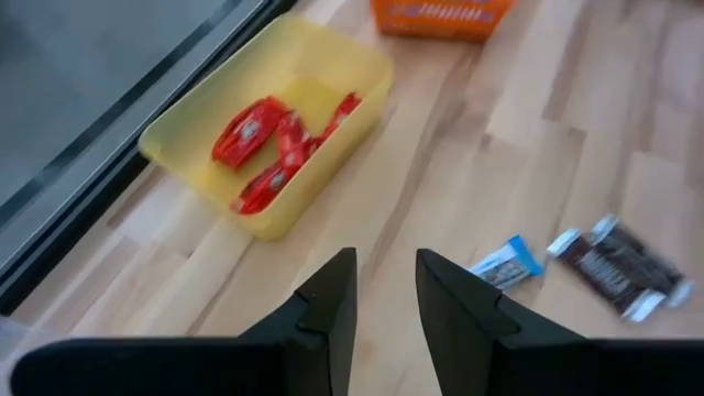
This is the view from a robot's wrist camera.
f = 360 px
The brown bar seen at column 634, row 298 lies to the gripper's right.
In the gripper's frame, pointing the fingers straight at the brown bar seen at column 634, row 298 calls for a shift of 19.7 cm right and 10.2 cm down.
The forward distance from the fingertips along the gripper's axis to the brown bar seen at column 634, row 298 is 12.6 cm.
